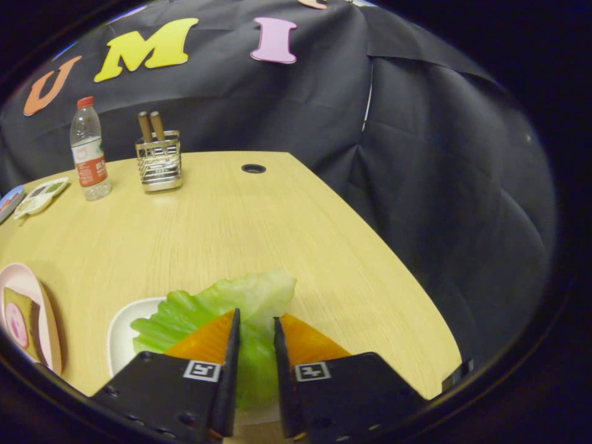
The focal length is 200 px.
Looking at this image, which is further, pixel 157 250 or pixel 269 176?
pixel 269 176

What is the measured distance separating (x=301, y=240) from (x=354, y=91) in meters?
0.76

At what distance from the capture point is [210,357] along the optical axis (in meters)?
0.07

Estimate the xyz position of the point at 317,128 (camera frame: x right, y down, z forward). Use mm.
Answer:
(99, -417, 696)

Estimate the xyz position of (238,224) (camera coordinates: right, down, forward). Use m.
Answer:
(-0.079, 0.004, 0.270)

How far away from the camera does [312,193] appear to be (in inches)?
15.75

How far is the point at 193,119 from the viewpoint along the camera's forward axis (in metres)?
0.52

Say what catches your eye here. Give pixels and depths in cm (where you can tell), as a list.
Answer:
- white tray (120,336): 8.7 cm
- worktop (234,228): 26.1 cm
- pink plate (9,283)
- bread (18,320)
- leafy greens (222,305)

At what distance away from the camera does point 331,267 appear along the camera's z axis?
0.772 ft

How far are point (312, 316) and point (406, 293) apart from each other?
136 millimetres

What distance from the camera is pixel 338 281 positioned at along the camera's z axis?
0.22 m

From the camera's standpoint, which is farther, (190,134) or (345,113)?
(345,113)

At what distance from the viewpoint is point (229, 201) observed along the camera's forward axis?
12.43 inches

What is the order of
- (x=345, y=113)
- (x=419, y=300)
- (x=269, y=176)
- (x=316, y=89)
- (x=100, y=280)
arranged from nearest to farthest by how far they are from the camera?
(x=100, y=280), (x=419, y=300), (x=269, y=176), (x=316, y=89), (x=345, y=113)

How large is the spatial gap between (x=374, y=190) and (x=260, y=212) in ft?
1.86

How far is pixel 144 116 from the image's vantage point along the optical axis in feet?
0.53

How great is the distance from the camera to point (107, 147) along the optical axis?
1.291ft

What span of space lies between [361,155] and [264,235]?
665 mm
